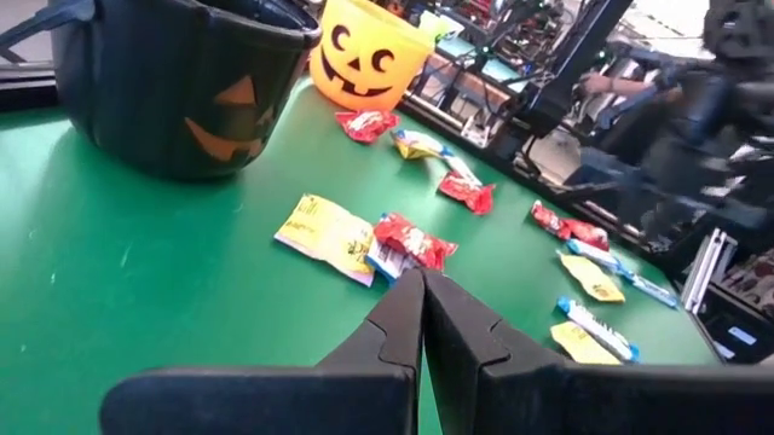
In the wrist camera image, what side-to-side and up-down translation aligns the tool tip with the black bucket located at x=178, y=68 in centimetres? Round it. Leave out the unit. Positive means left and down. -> [13, -6]
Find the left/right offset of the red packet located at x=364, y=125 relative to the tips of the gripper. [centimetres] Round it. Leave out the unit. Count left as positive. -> 5
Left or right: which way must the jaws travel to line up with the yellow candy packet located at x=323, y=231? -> left
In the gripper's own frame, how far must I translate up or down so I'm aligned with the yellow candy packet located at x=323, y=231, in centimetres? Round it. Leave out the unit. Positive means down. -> 6
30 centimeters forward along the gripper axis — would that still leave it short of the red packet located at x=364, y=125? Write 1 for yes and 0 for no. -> 1
